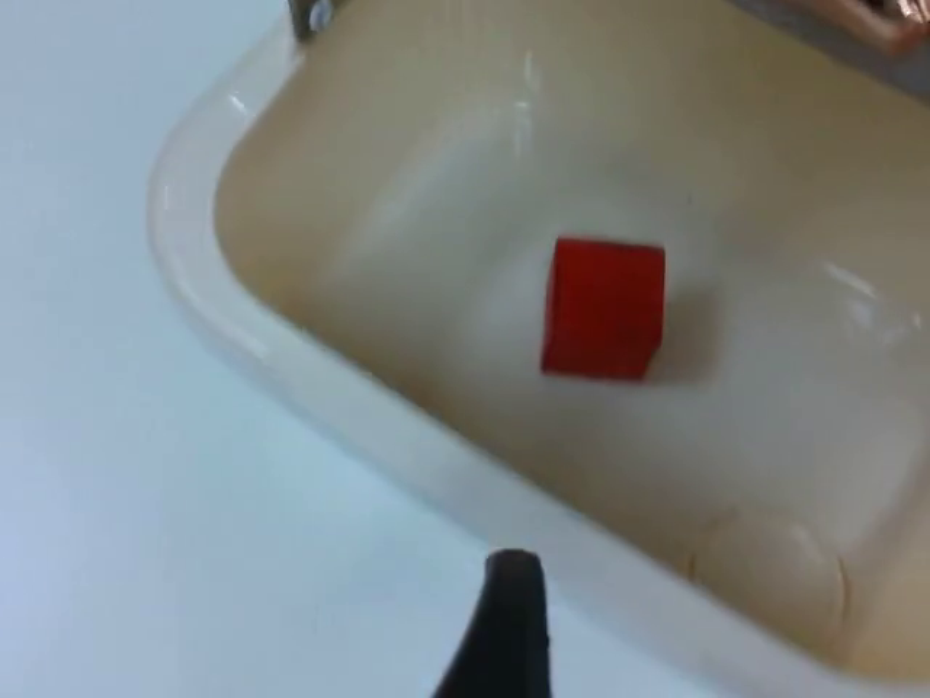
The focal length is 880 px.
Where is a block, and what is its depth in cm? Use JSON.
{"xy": [603, 306], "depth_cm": 38.7}
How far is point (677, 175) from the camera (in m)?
0.440
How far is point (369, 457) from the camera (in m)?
0.284
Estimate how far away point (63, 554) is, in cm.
39.4
